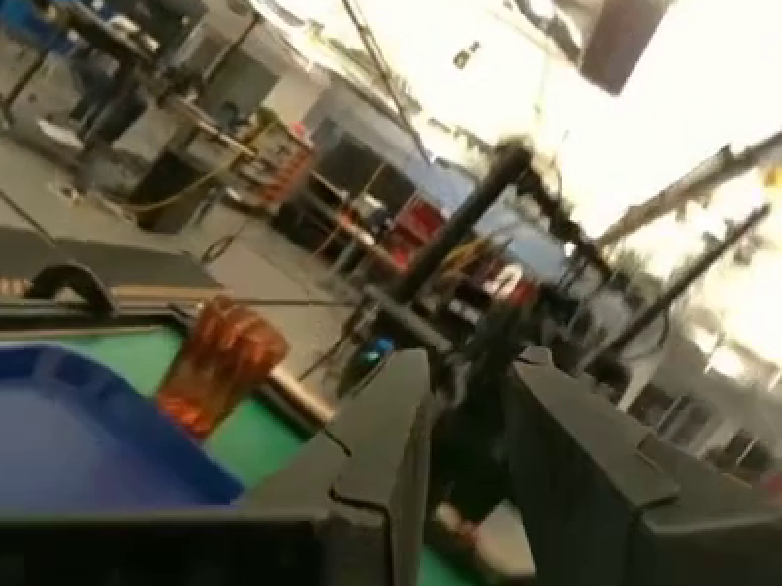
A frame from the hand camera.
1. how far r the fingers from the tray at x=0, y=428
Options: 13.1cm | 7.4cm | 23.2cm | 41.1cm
41.1cm
